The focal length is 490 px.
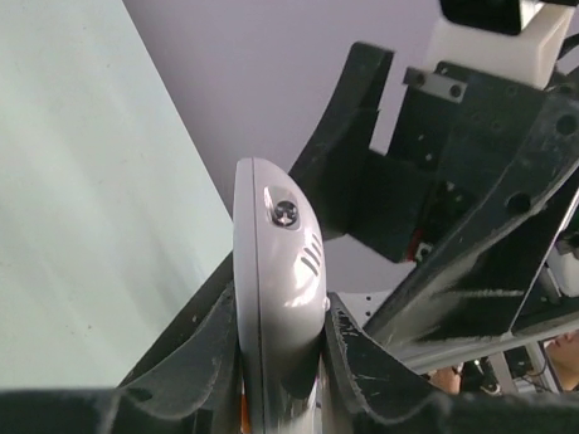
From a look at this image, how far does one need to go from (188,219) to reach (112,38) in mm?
261

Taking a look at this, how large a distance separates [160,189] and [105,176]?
10.4cm

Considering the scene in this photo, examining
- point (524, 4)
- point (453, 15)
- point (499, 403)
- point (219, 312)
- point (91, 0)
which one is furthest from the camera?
point (91, 0)

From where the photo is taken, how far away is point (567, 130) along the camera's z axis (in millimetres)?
184

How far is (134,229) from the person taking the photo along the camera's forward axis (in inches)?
21.01

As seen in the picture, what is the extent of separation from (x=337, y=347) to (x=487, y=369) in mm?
979

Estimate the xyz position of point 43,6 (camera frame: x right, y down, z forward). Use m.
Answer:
(-0.268, -0.229, 0.538)

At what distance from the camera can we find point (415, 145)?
0.841 ft

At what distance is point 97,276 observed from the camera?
0.452 meters

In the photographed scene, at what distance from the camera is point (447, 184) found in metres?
0.242

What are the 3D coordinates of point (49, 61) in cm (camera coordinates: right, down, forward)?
(-24.8, -16.1, 51.0)

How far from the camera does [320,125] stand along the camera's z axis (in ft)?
0.815

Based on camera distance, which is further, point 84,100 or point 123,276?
point 84,100

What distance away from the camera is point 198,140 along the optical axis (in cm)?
84.0

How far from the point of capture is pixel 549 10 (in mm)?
217

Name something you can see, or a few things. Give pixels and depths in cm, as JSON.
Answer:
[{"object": "remote control", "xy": [277, 289], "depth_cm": 10.6}]

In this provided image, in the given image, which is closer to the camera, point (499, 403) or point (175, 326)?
point (499, 403)

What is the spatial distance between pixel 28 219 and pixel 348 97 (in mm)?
294
